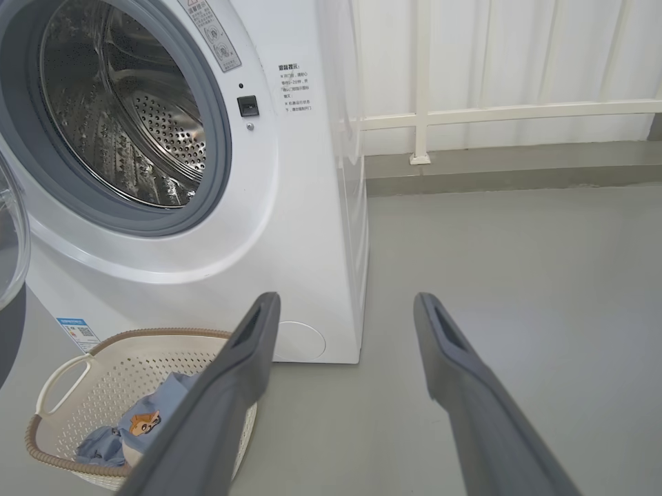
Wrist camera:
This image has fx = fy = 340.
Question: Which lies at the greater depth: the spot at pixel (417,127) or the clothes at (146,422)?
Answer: The spot at pixel (417,127)

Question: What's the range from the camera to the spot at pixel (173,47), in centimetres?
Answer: Roughly 34.9 centimetres

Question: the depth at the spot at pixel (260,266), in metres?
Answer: Roughly 0.482 metres

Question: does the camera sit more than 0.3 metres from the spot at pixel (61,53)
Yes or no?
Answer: Yes

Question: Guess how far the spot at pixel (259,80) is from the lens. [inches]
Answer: Roughly 14.1 inches

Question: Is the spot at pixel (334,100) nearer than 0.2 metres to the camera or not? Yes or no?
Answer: No

